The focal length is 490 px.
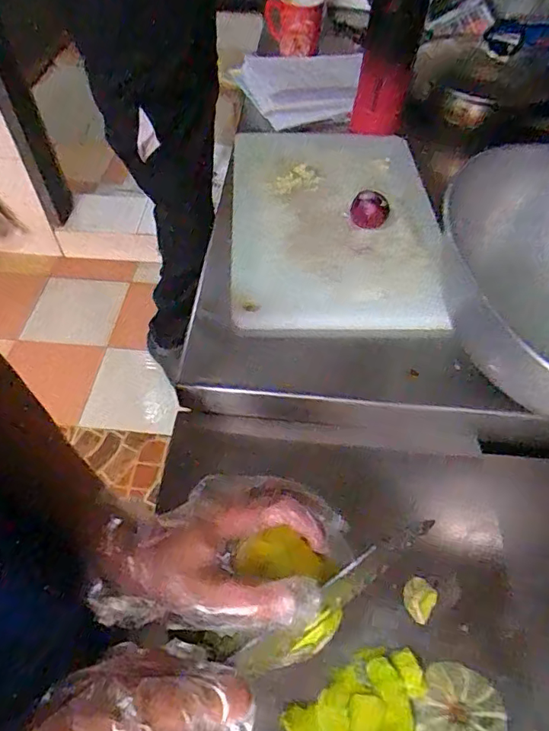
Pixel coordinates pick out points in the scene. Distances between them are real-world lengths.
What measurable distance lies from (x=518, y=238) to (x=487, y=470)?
0.27m

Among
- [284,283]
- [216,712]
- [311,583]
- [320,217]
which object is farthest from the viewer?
[320,217]

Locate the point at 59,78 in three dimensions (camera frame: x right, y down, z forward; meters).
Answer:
(-0.790, -1.051, 1.743)

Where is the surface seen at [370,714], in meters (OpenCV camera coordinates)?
(0.065, 0.235, 0.336)

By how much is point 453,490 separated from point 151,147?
0.86 m

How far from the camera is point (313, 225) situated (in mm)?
585

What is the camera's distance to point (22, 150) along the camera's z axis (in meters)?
1.43

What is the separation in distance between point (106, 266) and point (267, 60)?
1.05 m

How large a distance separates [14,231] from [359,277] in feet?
4.77

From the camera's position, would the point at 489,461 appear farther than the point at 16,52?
No

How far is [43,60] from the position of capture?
3.738 feet

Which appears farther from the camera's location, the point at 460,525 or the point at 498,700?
the point at 460,525

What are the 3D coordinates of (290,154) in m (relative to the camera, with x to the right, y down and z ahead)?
(0.023, -0.298, 0.677)

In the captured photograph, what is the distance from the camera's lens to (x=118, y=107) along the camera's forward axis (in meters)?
0.95

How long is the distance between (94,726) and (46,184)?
1.64 meters

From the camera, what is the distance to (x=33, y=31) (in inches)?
42.75

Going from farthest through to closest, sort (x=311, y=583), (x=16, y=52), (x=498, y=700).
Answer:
(x=16, y=52), (x=498, y=700), (x=311, y=583)

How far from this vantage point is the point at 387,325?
1.675 feet

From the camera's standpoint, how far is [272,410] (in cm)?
47.6

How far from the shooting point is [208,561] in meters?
0.30

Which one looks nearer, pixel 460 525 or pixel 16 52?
pixel 460 525

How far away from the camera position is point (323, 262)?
0.55 meters

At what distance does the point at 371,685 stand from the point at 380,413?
0.21 meters
